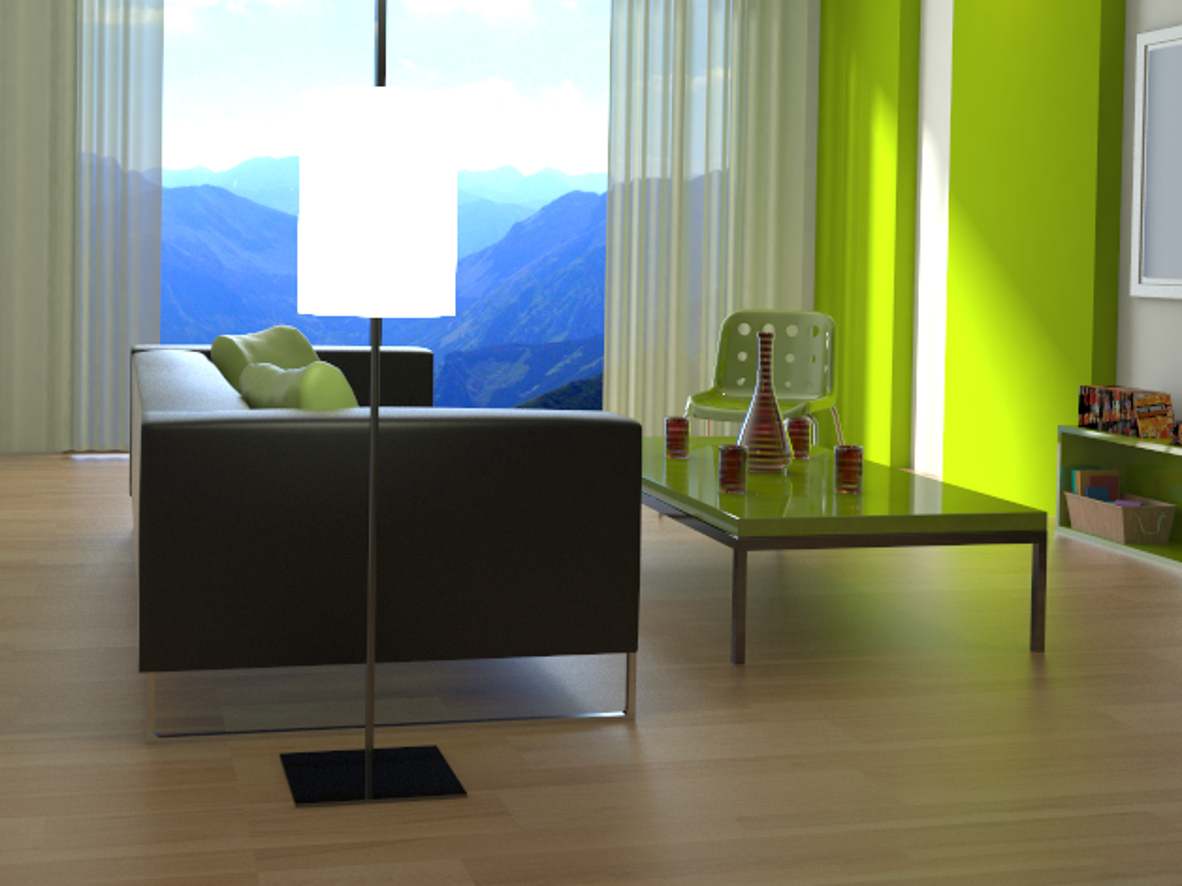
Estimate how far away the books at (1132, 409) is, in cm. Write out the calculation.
Edge pixels: (1078, 405), (1173, 417)
Physical size ≈ 32.8 cm
Size in pixels = √((1173 - 1078)² + (417 - 405)²) = 96 px
Focal length ≈ 1670 px
Distance = focal length · physical size / size in pixels = 1670 · 32.8 / 96 = 570.6 cm
